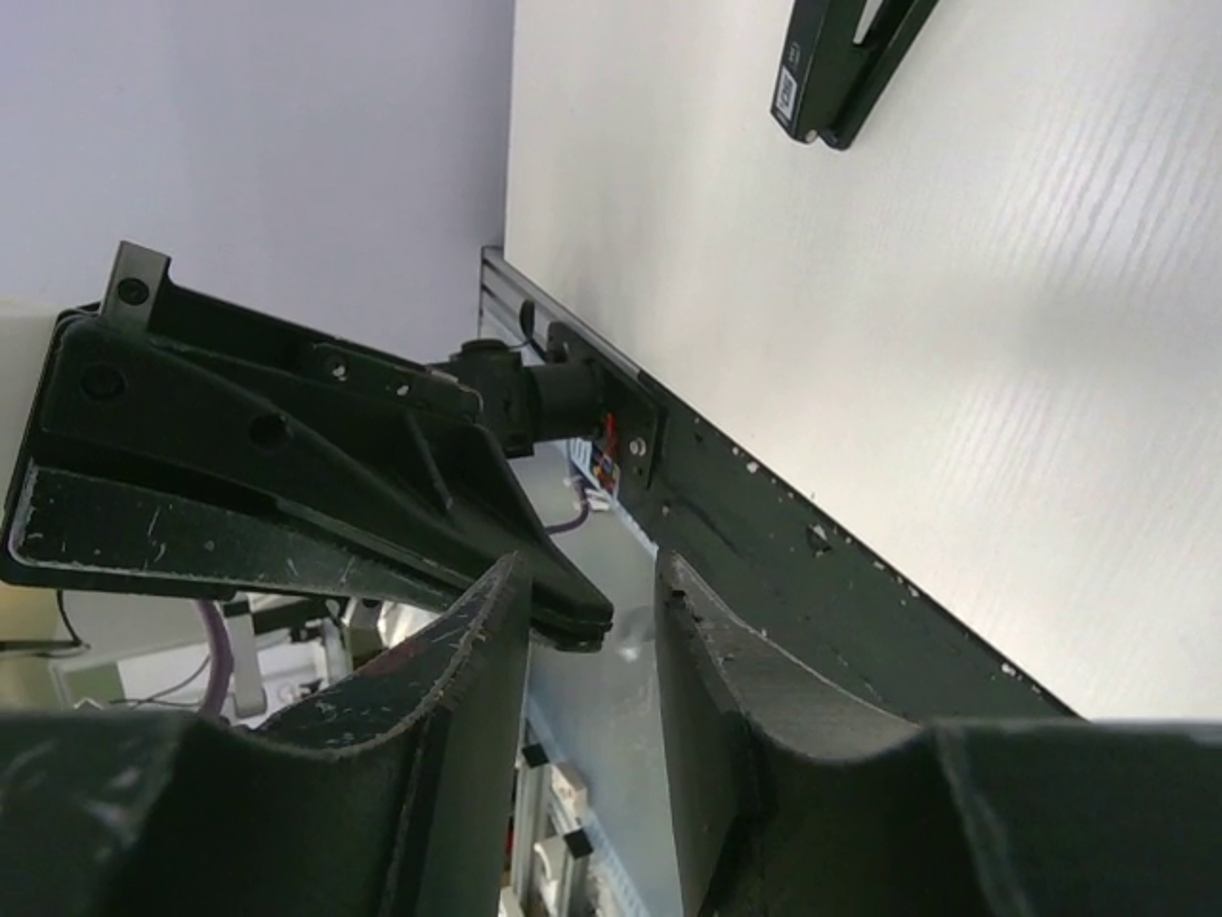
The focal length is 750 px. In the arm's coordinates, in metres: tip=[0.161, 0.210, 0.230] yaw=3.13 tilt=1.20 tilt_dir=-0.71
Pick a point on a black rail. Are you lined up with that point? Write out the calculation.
Black rail: at (802, 545)
Going straight down, the gripper lands at: (1179, 461)
Gap right in the image ~ -0.180 m
Gap up in the image ~ -0.086 m
Image right, in the arm's axes = (cos(yaw), sin(yaw)) = (cos(3.13), sin(3.13)) = (-1.000, 0.012)
Image up, in the arm's axes = (-sin(yaw), cos(yaw)) = (-0.012, -1.000)
Move = gap right * image right + gap up * image up = -0.180 * (-1.000, 0.012) + (-0.086) * (-0.012, -1.000) = (0.181, 0.084) m
New position = tip + move = (0.161, 0.210) + (0.181, 0.084) = (0.342, 0.294) m
Length of the move = sqrt(0.181**2 + 0.084**2) = 0.200 m
Lined up (within 0.02 m)? 0.200 >= 0.02, so no
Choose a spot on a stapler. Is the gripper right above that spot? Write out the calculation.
Stapler: at (850, 67)
Going straight down, the gripper lands at: (1179, 461)
Gap right in the image ~ -0.142 m
Gap up in the image ~ 0.151 m
Image right, in the arm's axes = (cos(yaw), sin(yaw)) = (cos(3.13), sin(3.13)) = (-1.000, 0.012)
Image up, in the arm's axes = (-sin(yaw), cos(yaw)) = (-0.012, -1.000)
Move = gap right * image right + gap up * image up = -0.142 * (-1.000, 0.012) + 0.151 * (-0.012, -1.000) = (0.140, -0.153) m
New position = tip + move = (0.161, 0.210) + (0.140, -0.153) = (0.301, 0.057) m
Length of the move = sqrt(0.140**2 + (-0.153)**2) = 0.207 m
Lined up (within 0.02 m)? 0.207 >= 0.02, so no
